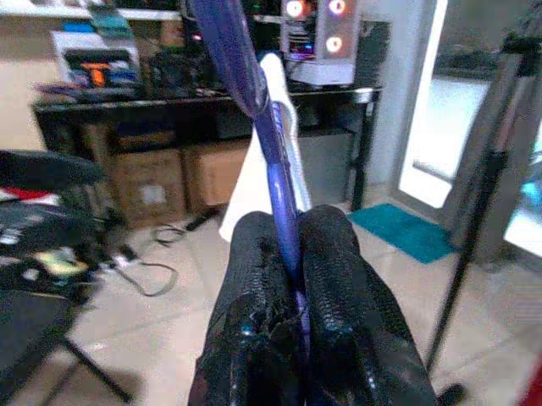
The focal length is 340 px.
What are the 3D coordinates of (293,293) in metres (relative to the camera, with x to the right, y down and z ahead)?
(0.004, 0.019, 0.068)

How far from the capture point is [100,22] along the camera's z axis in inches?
52.18

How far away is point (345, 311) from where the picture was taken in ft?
0.197

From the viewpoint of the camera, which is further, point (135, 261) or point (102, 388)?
point (135, 261)

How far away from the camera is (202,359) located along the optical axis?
2.46 inches

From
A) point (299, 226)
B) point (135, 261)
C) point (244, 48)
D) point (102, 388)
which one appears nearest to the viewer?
point (244, 48)

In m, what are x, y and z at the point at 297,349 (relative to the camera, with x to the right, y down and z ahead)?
(0.005, 0.027, 0.063)

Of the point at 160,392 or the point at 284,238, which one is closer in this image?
the point at 284,238

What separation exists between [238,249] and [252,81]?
36 millimetres

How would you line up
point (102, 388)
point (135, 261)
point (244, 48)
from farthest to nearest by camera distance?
point (135, 261)
point (102, 388)
point (244, 48)

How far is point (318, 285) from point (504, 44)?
2.143 ft

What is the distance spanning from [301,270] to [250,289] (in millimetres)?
13

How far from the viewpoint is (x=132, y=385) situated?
925 millimetres

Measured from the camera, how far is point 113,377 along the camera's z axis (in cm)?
93.9

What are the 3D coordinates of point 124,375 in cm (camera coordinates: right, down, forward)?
(-40.9, 48.7, 94.5)

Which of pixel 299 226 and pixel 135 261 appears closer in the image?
pixel 299 226

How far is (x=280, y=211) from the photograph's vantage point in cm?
7.7

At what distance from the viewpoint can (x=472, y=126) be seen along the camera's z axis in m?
1.253

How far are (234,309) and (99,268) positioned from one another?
1.395m

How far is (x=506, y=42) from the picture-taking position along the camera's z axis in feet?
1.761

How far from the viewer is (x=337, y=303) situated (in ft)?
0.202

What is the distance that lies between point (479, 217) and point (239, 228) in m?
0.693

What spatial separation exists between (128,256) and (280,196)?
4.517ft
